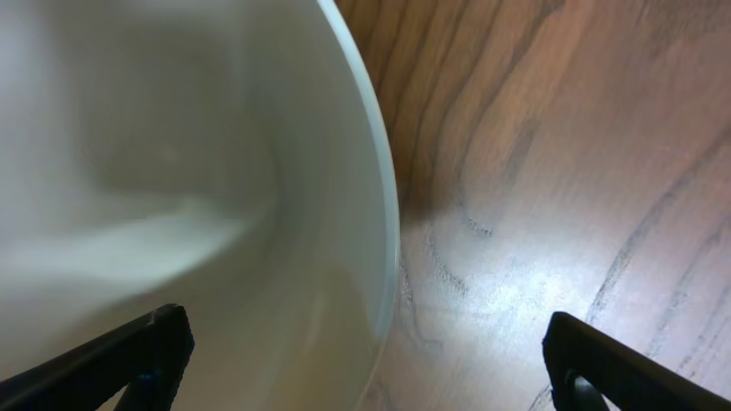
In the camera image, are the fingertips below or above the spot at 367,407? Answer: Above.
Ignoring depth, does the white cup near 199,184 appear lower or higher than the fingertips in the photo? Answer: Higher.
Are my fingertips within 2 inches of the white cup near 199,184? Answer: No.
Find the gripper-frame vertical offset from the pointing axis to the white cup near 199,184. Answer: Up: 0.8 inches.
